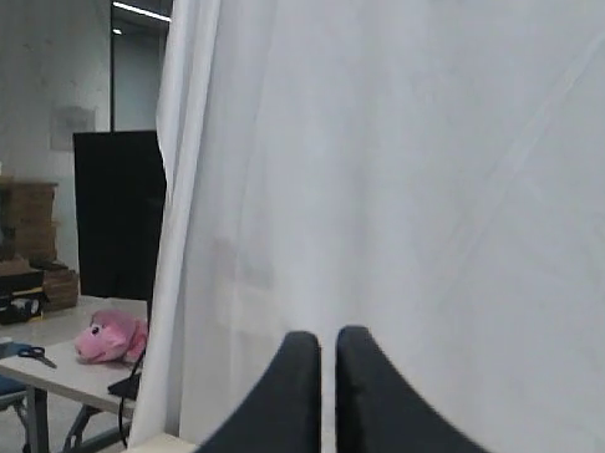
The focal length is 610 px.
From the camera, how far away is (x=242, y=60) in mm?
928

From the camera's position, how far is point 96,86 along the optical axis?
548.1 cm

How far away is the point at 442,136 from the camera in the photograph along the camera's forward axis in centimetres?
79.5

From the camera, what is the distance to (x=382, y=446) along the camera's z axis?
0.074 meters

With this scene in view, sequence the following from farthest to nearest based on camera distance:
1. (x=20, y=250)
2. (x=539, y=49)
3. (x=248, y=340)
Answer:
(x=20, y=250) → (x=248, y=340) → (x=539, y=49)

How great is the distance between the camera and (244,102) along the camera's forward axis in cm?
93.7

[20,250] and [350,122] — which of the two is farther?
[20,250]

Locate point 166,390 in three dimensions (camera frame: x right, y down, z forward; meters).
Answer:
(-0.236, 0.284, 1.065)

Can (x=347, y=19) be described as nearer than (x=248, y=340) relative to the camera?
Yes

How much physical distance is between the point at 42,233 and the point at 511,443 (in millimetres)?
4908

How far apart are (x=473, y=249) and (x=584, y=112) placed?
0.205 m

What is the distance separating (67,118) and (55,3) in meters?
0.942

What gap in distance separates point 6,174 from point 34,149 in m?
0.302

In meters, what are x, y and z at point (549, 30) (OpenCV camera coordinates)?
(0.288, -0.228, 0.722)

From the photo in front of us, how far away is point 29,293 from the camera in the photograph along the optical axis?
14.765 feet

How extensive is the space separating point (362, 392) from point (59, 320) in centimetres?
472.3

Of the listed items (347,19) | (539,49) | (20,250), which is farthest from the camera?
(20,250)

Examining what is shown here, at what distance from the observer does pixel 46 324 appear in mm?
4346

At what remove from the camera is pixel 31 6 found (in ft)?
16.445

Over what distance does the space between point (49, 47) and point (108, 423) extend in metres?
4.387

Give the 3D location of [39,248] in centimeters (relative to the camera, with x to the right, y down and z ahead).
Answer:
(-214.9, 17.8, 504.3)

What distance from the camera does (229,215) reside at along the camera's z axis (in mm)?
959

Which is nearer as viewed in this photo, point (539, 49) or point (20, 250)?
point (539, 49)
